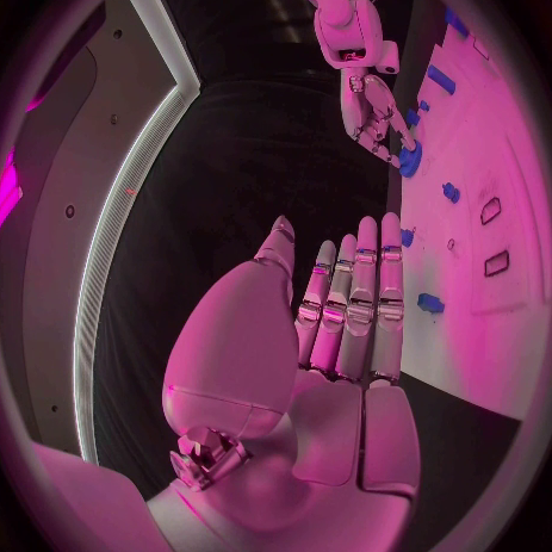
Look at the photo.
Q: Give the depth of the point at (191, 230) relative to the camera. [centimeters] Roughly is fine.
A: roughly 68 cm
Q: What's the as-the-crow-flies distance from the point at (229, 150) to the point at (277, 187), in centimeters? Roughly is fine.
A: roughly 34 cm
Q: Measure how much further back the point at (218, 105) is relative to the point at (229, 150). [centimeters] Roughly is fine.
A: roughly 12 cm
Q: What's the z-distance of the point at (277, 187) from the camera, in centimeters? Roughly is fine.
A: roughly 63 cm
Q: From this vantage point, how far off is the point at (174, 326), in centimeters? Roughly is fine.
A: roughly 61 cm
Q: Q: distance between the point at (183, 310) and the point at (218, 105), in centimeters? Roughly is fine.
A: roughly 109 cm
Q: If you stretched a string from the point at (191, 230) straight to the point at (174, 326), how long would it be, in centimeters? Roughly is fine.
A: roughly 35 cm
